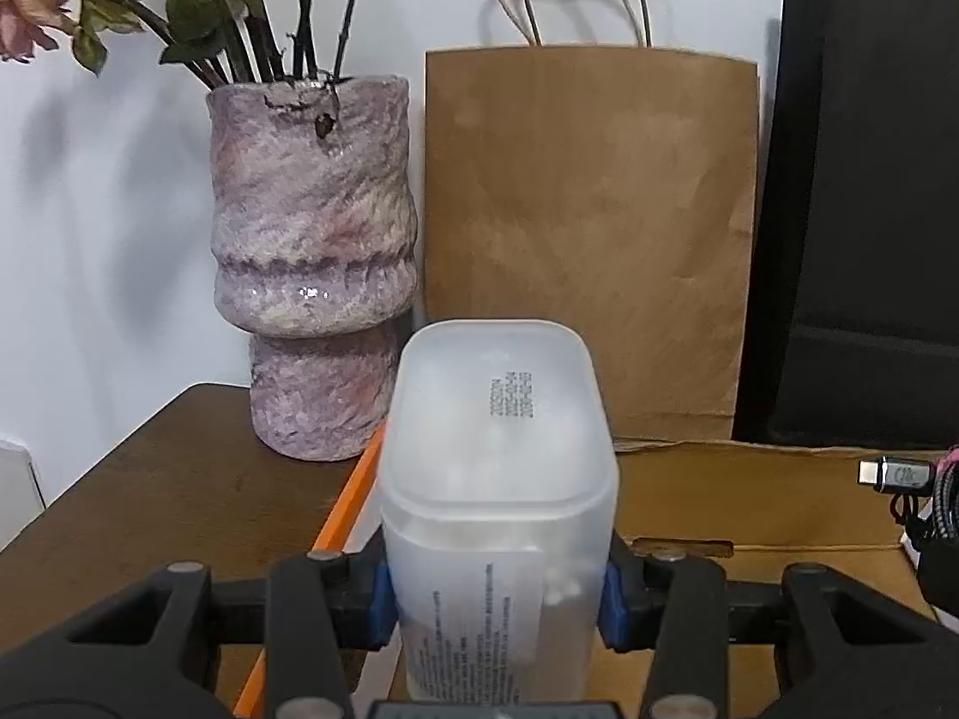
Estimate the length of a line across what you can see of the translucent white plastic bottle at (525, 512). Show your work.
Actual size ≈ 3.8 cm
Edge pixels: (382, 512), (614, 512)
Apparent size = 614 - 382 = 232 px
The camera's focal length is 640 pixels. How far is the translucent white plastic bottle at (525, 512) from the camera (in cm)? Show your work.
Distance from the camera = focal length × actual size / apparent size = 640 × 3.8 / 232 = 10.5 cm
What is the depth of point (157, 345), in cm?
53.9
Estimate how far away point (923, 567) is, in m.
0.142
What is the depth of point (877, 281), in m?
0.297
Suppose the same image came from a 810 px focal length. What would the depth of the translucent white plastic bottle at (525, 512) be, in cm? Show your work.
Distance from the camera = focal length × actual size / apparent size = 810 × 3.8 / 232 = 13.3 cm
